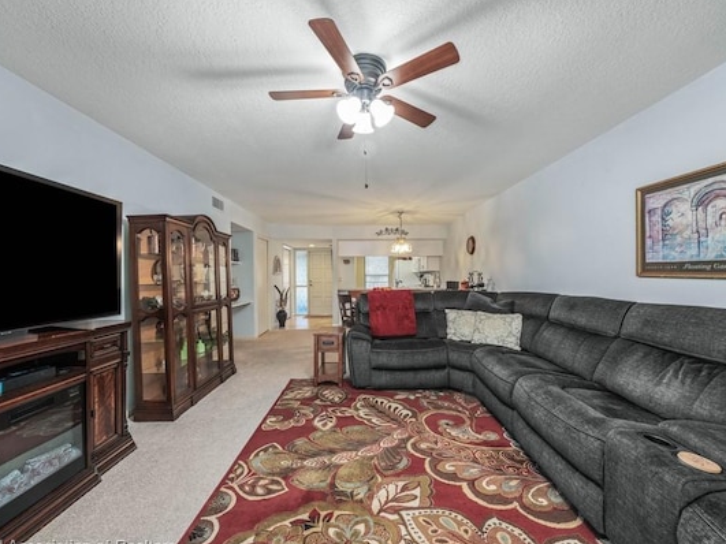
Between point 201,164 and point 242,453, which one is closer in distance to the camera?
point 242,453

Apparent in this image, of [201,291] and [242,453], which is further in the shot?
[201,291]

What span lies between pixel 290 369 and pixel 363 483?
251cm

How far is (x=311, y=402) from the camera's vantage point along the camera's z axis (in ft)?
10.1

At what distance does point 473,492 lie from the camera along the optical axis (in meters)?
1.81

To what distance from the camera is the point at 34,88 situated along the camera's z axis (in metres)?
2.05

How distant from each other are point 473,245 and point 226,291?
4.18m

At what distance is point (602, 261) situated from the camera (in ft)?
9.49

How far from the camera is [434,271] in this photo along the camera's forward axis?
319 inches

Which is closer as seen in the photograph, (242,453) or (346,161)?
(242,453)

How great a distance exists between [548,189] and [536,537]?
10.9 ft

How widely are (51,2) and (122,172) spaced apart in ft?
5.22

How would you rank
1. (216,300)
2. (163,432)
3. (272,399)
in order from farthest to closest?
1. (216,300)
2. (272,399)
3. (163,432)

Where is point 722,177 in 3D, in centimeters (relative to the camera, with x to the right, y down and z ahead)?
(211, -56, 191)

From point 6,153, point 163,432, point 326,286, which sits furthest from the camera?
point 326,286

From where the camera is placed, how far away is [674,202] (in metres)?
2.21

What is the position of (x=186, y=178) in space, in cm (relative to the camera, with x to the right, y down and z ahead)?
(-205, -109, 382)

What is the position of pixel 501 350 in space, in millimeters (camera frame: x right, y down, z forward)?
(1287, 733, 3050)

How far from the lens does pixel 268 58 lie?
1778 mm

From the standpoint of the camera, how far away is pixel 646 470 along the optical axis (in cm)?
119

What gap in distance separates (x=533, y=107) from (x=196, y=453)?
134 inches

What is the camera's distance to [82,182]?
240cm

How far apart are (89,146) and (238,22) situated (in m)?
1.75
